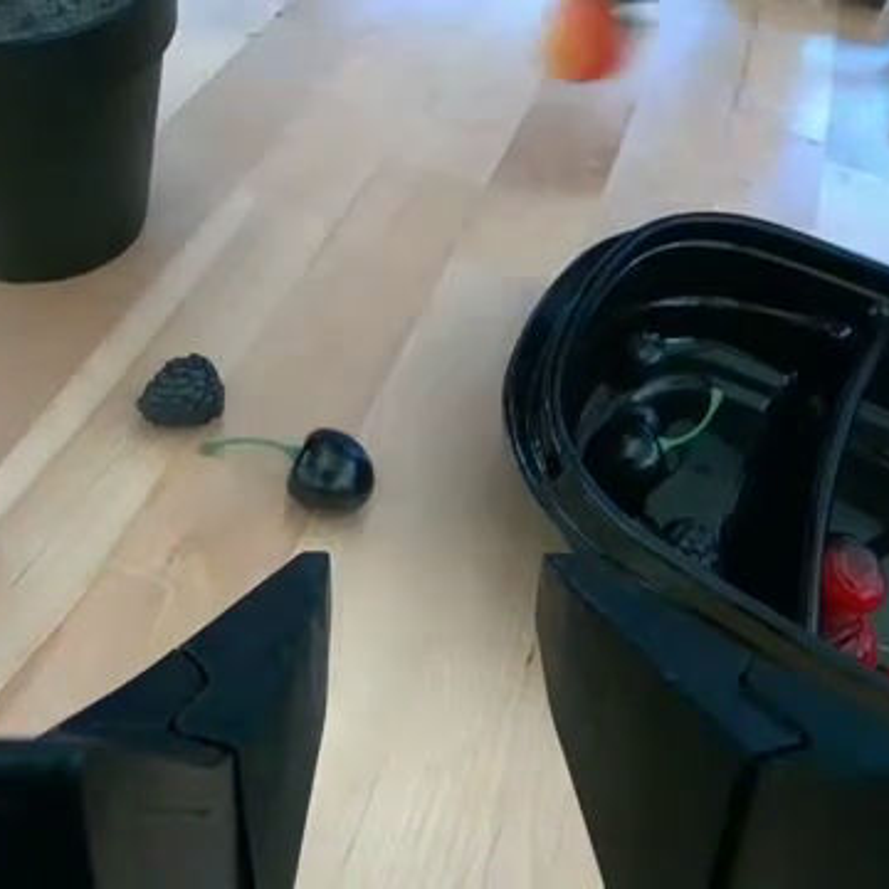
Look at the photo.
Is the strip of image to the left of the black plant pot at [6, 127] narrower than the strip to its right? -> yes
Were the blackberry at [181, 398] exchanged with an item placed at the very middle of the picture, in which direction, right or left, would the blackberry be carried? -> right
